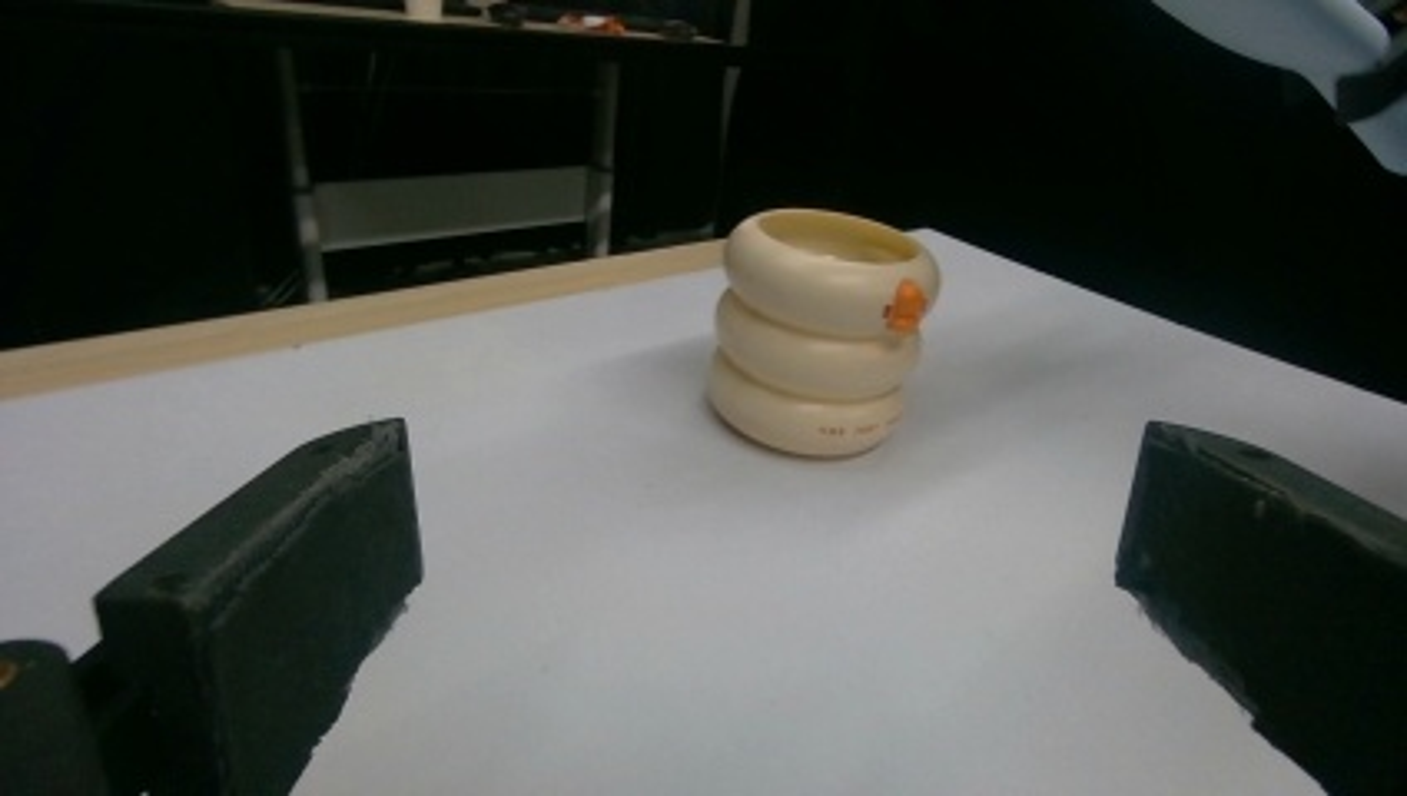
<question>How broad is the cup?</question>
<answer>97 mm</answer>
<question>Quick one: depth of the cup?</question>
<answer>317 mm</answer>
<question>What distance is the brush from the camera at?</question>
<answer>247 mm</answer>
